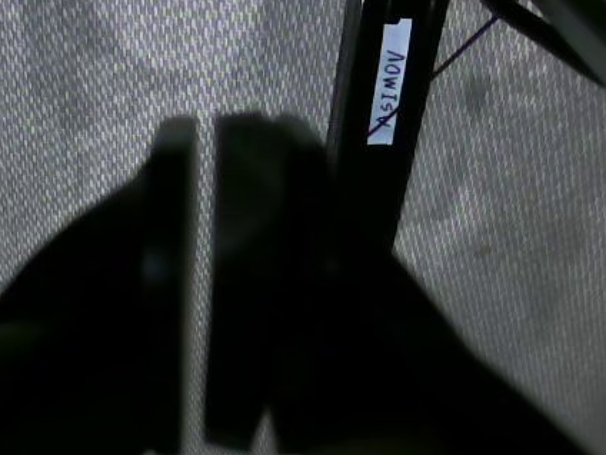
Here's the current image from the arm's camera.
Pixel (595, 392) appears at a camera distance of 77.2 cm.
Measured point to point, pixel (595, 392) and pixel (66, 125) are 55.1 cm apart.
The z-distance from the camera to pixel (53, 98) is 59.4 cm.
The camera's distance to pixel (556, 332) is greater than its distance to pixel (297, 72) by 13.5 cm.
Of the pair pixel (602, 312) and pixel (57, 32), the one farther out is pixel (602, 312).
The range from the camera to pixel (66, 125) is 60.7 cm.
